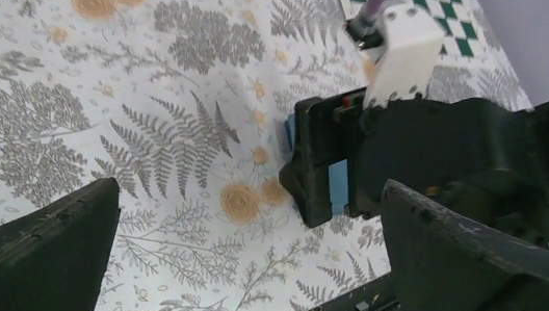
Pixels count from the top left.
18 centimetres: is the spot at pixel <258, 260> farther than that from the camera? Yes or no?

Yes.

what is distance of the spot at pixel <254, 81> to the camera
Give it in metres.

Looks like 0.487 metres.

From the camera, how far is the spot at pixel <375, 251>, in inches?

19.6 inches from the camera.

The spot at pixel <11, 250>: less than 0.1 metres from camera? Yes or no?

Yes.

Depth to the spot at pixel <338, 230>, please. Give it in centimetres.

Close to 47.8 centimetres.

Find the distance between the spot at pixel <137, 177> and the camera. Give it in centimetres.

38.1 centimetres from the camera.

